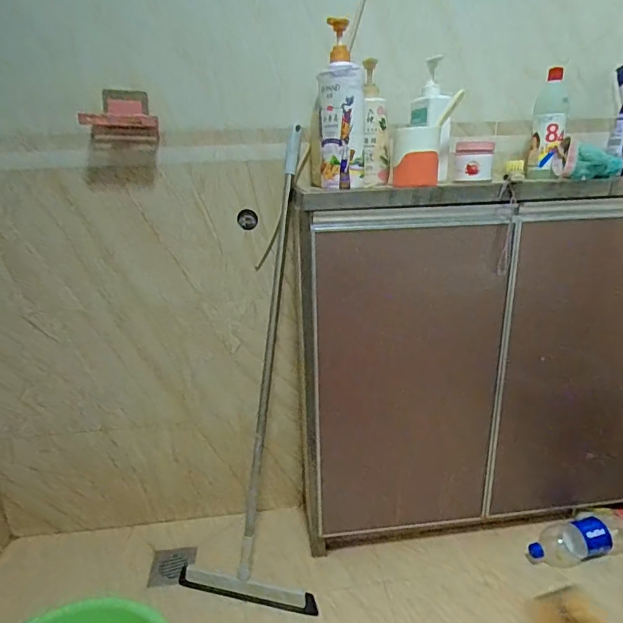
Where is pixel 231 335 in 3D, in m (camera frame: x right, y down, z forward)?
(-0.182, 0.055, 1.028)

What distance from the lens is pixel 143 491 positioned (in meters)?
1.139

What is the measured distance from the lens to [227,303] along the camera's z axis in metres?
0.995

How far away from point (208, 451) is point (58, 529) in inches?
16.06

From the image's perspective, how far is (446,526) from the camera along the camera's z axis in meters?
1.042

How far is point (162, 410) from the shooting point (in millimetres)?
1120

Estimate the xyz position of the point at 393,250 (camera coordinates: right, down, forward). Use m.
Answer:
(0.150, -0.112, 0.826)

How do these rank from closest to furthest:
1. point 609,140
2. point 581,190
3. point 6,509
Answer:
point 581,190
point 609,140
point 6,509

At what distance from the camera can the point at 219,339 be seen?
1.035 m

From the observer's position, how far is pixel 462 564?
0.986 metres

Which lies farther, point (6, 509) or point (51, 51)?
point (6, 509)

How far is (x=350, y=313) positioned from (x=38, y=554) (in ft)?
3.110

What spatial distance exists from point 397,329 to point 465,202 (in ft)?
0.871

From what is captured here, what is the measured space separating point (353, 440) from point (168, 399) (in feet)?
1.542

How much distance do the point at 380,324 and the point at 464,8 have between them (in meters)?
0.646

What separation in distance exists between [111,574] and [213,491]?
0.295 m

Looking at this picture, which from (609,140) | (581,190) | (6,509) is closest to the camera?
(581,190)

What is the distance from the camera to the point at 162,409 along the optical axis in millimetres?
1119

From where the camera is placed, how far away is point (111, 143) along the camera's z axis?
855 millimetres

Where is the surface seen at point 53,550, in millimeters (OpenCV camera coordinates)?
(-620, 575, 1091)

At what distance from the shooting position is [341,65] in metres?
0.729

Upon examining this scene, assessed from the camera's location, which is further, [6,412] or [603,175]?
[6,412]
